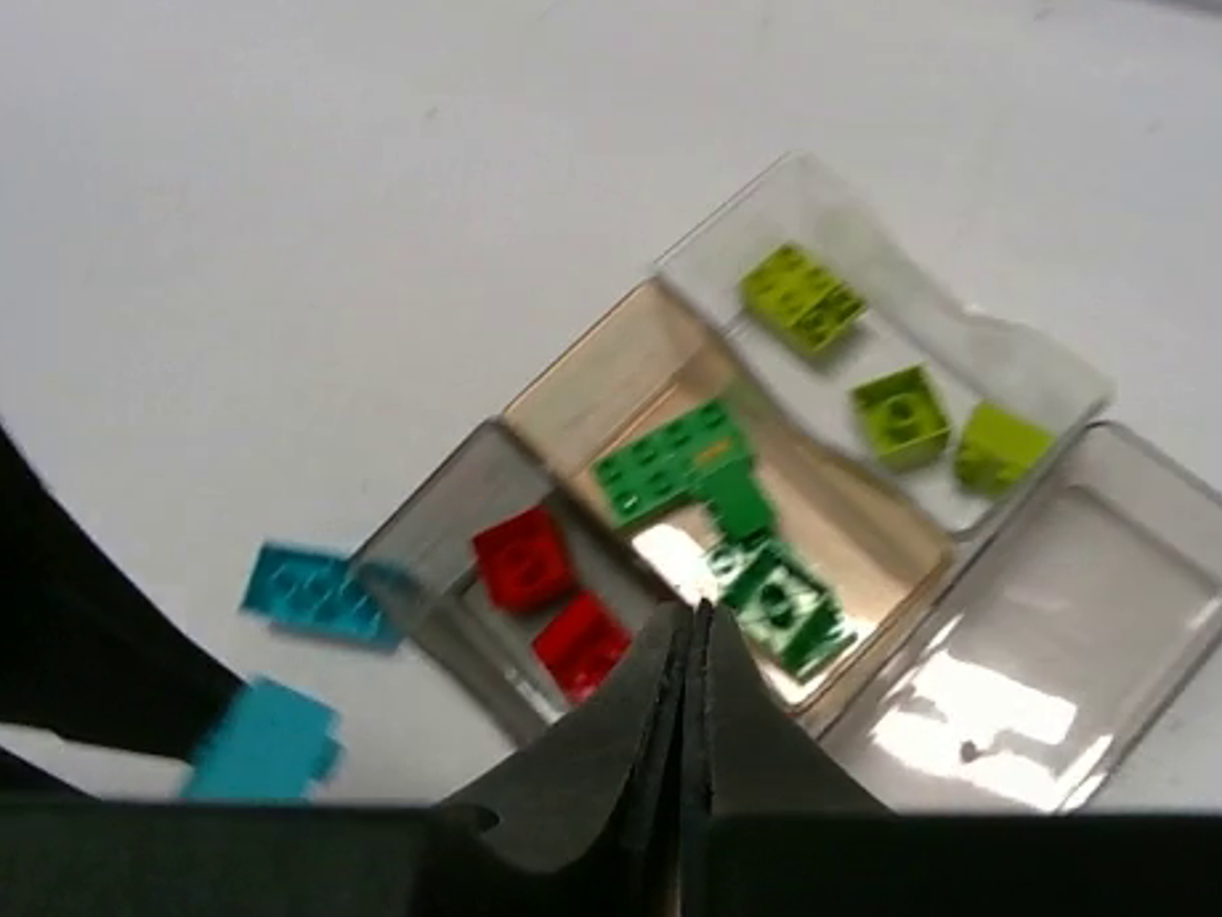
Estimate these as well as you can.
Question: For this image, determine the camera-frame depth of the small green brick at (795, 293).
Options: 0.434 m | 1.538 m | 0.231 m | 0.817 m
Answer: 0.434 m

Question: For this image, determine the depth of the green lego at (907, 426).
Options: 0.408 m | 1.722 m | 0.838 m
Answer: 0.408 m

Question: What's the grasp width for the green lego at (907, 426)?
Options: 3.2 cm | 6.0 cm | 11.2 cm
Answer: 3.2 cm

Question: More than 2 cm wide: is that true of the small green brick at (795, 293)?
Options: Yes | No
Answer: Yes

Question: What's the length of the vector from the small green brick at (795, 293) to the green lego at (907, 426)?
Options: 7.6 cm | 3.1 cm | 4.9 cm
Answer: 7.6 cm

